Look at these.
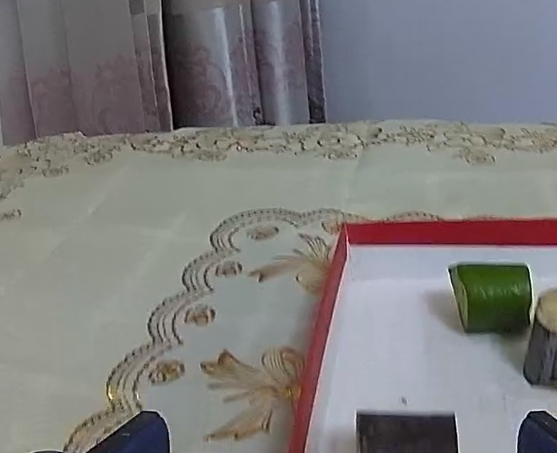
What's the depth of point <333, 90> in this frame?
139.5 centimeters
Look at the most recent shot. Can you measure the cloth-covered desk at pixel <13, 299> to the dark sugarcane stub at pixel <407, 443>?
28.2 centimeters
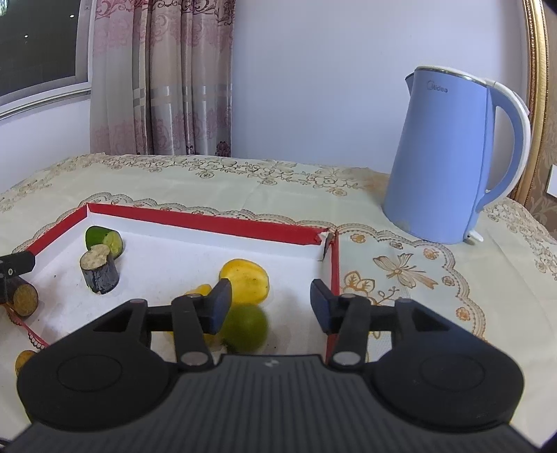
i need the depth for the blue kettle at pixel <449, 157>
26.0 centimeters
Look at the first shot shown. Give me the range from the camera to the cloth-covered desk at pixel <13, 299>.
37.7 centimeters
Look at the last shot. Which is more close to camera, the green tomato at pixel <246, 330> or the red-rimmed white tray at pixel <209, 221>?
The green tomato
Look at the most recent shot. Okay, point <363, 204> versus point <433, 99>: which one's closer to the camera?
Point <433, 99>
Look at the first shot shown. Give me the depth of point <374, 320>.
31.4 centimeters
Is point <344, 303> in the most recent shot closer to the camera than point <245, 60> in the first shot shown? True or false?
True
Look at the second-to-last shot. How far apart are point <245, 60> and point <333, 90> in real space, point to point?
39.8 centimeters
